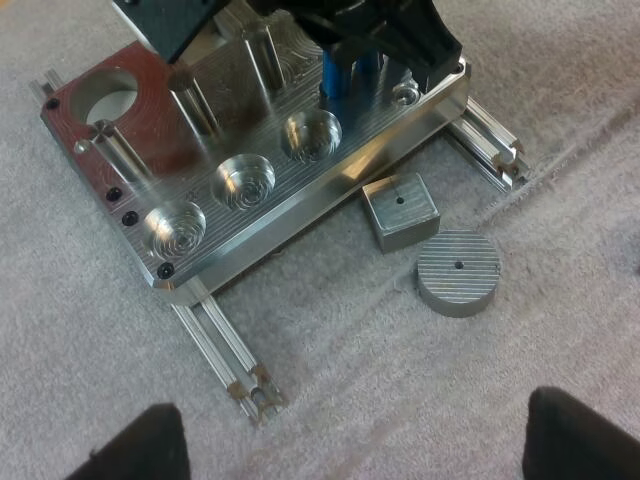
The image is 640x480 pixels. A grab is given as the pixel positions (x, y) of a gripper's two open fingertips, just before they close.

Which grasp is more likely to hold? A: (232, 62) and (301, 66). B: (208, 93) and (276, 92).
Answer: A

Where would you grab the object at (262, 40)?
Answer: [[237, 75], [294, 56]]

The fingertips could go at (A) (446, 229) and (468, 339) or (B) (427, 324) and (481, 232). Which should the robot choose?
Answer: B

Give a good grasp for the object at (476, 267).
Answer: [[400, 270], [514, 286]]

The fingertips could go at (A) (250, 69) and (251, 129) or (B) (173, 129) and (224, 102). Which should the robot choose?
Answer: B

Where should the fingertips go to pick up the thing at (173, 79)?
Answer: [[170, 126], [224, 98]]

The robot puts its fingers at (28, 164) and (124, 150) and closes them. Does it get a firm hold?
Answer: No

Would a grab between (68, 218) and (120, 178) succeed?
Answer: No

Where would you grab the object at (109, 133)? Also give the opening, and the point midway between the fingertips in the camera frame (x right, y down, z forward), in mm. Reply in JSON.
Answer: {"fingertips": [[97, 177], [149, 140]], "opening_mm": 39, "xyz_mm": [-131, -58, 383]}

